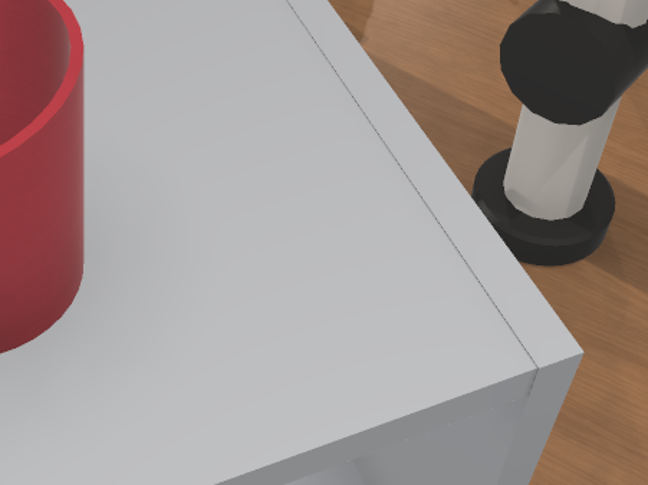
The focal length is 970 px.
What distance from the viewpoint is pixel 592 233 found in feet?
2.726

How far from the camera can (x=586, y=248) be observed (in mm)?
840

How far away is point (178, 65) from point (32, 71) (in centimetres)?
9.0

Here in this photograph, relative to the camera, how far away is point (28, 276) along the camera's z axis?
23.7cm

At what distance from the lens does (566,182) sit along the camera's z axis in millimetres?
803

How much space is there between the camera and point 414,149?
0.312 metres

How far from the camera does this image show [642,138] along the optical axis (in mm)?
955

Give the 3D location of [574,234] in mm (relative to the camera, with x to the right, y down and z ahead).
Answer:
(208, -7, 827)

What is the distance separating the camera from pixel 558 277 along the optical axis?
0.842 m

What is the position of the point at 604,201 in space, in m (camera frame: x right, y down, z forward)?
(0.239, -0.035, 0.852)

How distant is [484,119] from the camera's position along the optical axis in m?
0.967

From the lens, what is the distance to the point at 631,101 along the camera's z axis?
990 millimetres

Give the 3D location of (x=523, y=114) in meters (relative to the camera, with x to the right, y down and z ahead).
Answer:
(0.159, -0.103, 0.790)
